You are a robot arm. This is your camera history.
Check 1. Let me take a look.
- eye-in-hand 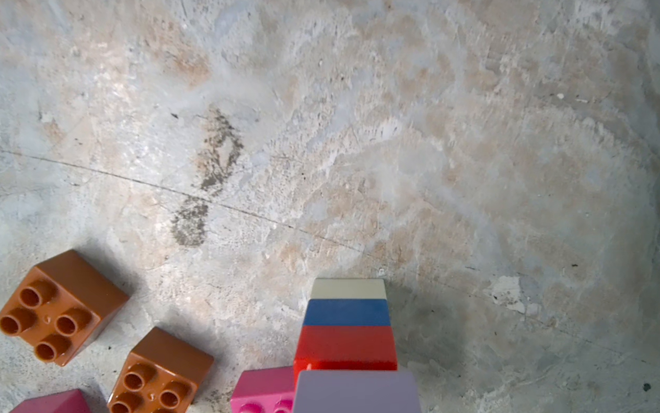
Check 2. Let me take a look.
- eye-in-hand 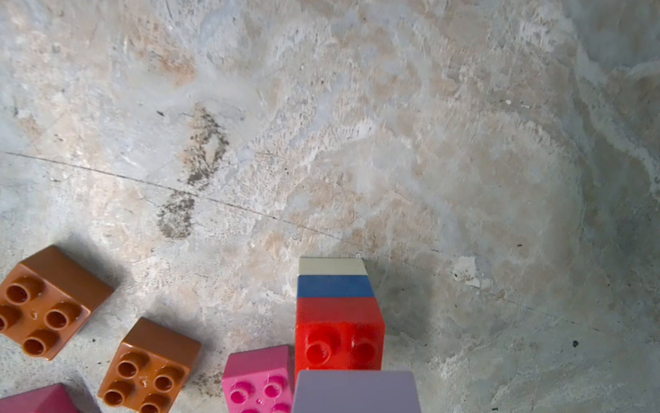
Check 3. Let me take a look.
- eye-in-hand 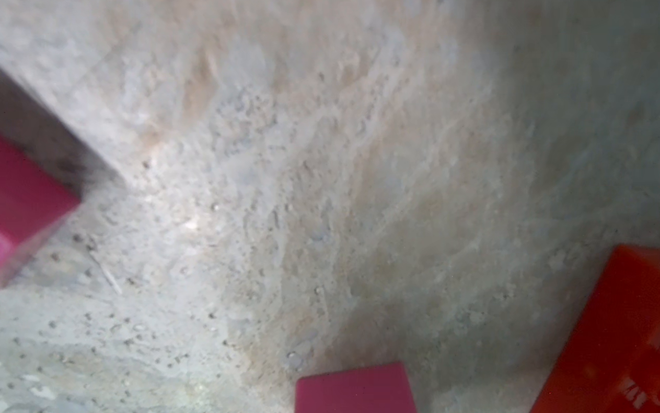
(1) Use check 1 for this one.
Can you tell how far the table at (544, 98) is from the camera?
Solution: About 0.136 meters
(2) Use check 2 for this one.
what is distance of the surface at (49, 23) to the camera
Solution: About 0.143 meters
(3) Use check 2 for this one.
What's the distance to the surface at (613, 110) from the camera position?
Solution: About 0.166 meters
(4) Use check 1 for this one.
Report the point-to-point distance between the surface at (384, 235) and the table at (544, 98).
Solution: About 0.079 meters
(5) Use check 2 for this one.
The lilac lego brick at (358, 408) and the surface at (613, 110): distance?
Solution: About 0.178 meters
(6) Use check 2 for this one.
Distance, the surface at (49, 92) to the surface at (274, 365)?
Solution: About 0.140 meters
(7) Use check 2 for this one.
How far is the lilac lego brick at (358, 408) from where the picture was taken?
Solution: About 0.080 meters
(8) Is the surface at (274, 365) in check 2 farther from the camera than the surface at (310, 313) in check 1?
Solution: Yes
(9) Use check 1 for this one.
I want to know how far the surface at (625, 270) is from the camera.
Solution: About 0.147 meters
